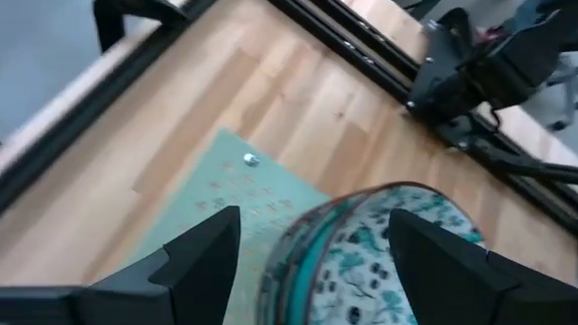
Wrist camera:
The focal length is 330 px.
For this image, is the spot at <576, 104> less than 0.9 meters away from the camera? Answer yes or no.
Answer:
no
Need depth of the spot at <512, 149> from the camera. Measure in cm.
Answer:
It's roughly 53 centimeters from the lens.
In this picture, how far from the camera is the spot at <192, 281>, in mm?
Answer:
It's 64 millimeters away.
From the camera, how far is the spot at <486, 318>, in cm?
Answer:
Somewhere near 6 centimeters.
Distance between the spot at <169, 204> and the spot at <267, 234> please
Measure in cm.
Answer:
approx 6 centimeters
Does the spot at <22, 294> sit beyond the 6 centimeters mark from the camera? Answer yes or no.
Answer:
no
